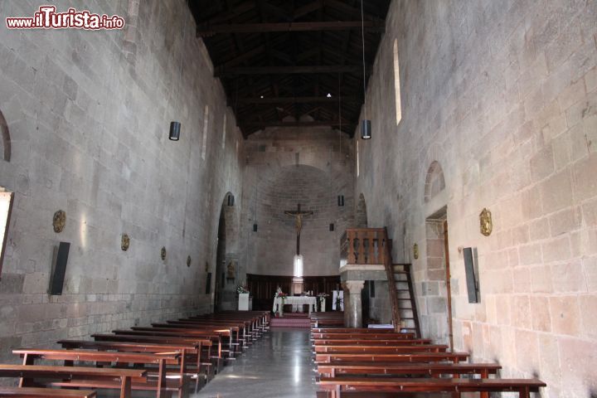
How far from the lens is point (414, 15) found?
9.14 meters

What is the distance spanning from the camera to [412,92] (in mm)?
9312

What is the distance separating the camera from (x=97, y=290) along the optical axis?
7262mm

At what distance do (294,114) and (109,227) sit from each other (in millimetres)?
14816

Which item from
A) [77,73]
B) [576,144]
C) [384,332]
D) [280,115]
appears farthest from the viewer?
[280,115]

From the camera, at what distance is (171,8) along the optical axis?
10578mm

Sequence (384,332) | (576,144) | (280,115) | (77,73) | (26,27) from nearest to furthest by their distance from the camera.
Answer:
(576,144) → (26,27) → (77,73) → (384,332) → (280,115)

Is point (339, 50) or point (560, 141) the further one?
point (339, 50)

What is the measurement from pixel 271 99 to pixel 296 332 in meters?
9.08

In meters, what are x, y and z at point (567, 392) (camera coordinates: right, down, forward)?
(2.32, 1.67, 3.66)

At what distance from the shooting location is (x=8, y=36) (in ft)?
16.8

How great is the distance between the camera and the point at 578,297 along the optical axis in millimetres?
3521

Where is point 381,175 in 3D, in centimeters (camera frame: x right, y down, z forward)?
(255, -73, 1314)

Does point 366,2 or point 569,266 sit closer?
point 569,266

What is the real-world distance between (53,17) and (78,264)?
3.62 metres

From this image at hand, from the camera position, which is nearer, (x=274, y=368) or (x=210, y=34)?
(x=274, y=368)

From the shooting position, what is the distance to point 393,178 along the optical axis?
1132 centimetres

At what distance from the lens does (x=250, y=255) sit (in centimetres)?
2102

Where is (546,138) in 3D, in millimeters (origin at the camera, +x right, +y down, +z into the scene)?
(2361, -572, 4035)

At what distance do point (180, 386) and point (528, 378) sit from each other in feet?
12.4

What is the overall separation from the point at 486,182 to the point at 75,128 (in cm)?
601

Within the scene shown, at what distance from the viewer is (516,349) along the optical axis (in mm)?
4578

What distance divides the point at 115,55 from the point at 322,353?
640cm
